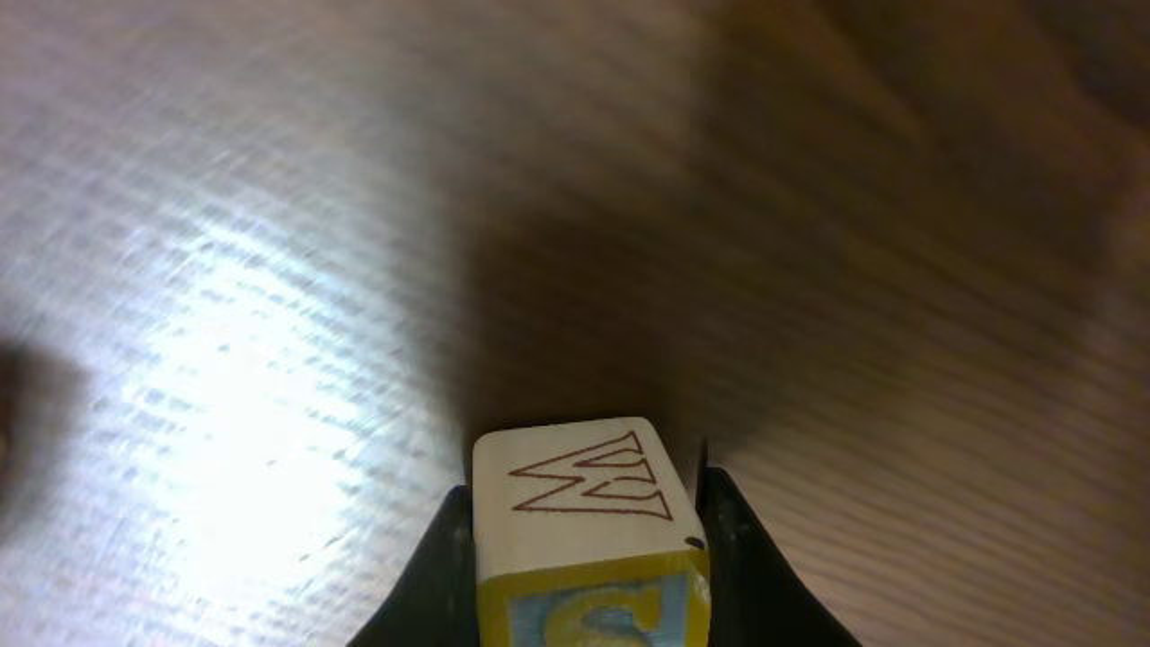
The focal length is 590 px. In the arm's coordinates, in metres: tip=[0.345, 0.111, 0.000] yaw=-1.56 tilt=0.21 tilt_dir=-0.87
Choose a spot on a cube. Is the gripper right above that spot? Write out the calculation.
Cube: at (593, 565)
Spot straight below the gripper: (567, 534)
Offset right in the picture ≈ -0.001 m
Offset up in the picture ≈ 0.012 m (as if seen from straight overhead; perspective puts the point's pixel below the landing spot)
Picture right, in the arm's axes = (cos(yaw), sin(yaw)) = (cos(-1.56), sin(-1.56)) = (0.011, -1.000)
Picture up, in the arm's axes = (-sin(yaw), cos(yaw)) = (1.000, 0.011)
Move = offset right × picture right + offset up × picture up = -0.001 × (0.011, -1.000) + 0.012 × (1.000, 0.011) = (0.012, 0.001) m
New position = tip + move = (0.345, 0.111) + (0.012, 0.001) = (0.357, 0.112) m
Distance to move = √(0.012² + 0.001²) = 0.012 m
Lined up (within 0.02 m)? 0.012 < 0.02, so yes
